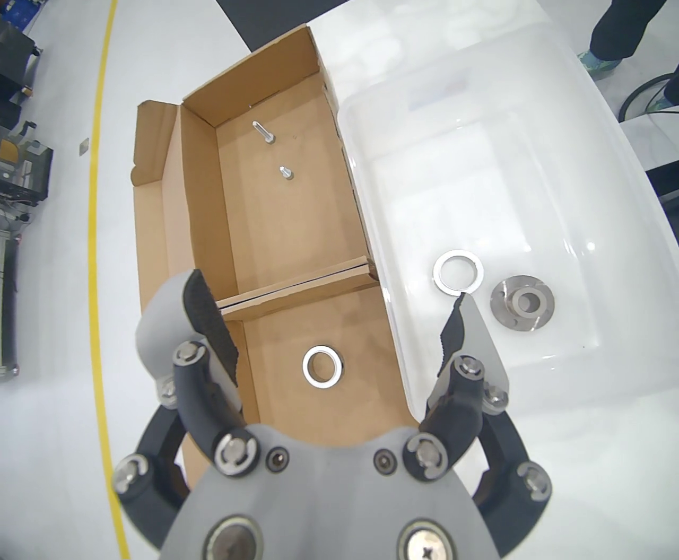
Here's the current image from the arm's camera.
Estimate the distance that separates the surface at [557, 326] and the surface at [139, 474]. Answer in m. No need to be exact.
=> 0.33 m or so.
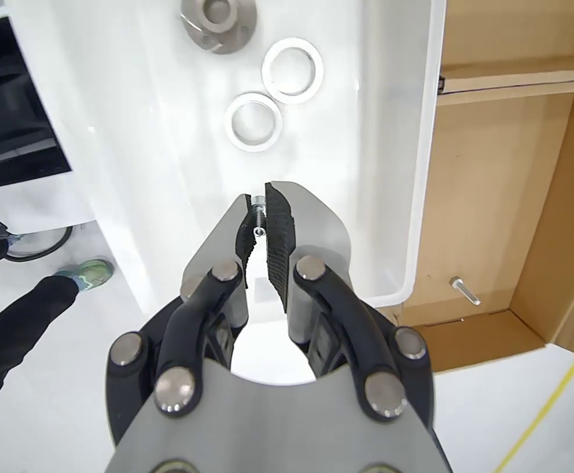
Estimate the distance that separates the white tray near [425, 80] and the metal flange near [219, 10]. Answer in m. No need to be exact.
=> 0.15 m or so.
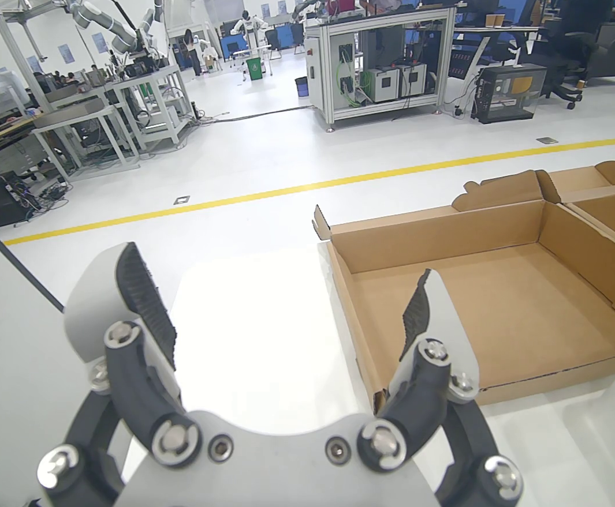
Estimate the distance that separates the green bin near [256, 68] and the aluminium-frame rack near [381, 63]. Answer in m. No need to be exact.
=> 3.62 m or so.
